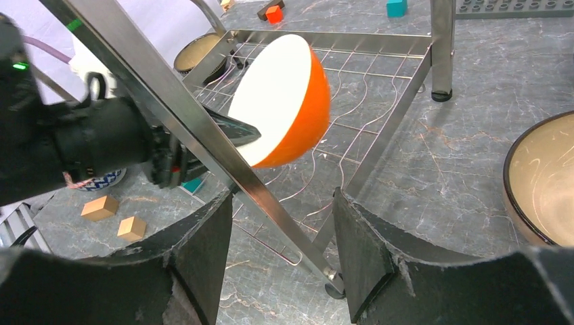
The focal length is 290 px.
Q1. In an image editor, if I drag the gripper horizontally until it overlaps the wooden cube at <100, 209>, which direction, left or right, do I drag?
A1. Left

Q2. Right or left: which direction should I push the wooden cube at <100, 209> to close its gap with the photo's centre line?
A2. Right

